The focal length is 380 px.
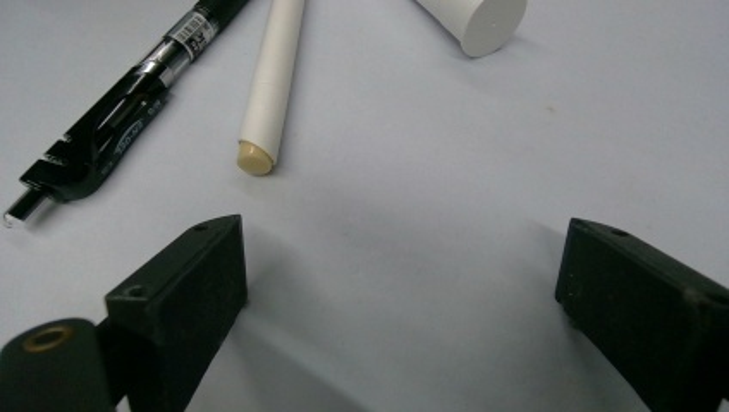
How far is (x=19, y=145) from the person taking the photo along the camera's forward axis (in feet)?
0.41

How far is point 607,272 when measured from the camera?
0.07m

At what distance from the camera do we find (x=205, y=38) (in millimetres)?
142

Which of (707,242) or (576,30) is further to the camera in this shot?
(576,30)

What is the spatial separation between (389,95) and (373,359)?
0.292 ft

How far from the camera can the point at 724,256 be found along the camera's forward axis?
0.11 metres

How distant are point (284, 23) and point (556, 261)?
122mm

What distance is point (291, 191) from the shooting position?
11.5cm

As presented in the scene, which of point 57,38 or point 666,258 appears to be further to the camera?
point 57,38

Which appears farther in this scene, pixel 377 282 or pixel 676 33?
pixel 676 33

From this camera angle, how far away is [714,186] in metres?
0.12

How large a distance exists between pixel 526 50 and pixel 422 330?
0.12 metres

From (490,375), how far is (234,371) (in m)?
0.06

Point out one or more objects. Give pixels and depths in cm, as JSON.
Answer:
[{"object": "short white tube", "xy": [477, 19], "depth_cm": 12.7}, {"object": "long white stick", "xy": [274, 81], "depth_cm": 12.3}, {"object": "black pen", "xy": [121, 121], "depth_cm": 11.9}]

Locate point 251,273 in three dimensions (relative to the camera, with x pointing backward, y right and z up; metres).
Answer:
(-0.103, -0.031, -0.019)

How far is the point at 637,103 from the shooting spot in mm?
133

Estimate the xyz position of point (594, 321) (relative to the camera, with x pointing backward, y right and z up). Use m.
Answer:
(-0.074, 0.046, -0.023)

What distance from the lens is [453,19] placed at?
13.3 centimetres
